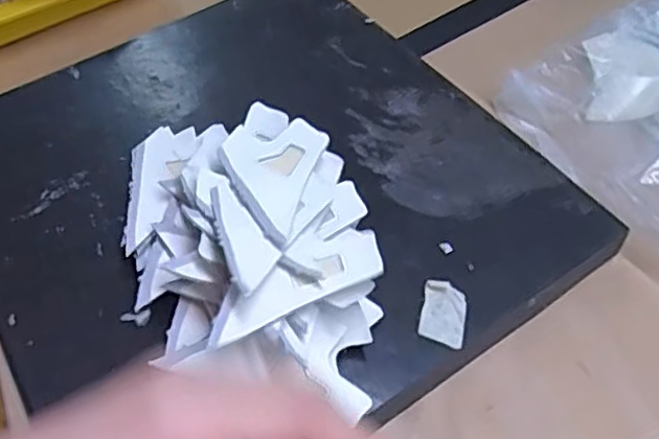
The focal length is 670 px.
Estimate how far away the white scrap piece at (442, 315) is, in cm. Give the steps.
Opposite edges: (444, 281), (444, 346)
True size ≈ 3.2 cm
Size in pixels = 346 - 281 = 65 px
Depth = focal length * true size / size in pixels = 670 * 3.2 / 65 = 33.0 cm
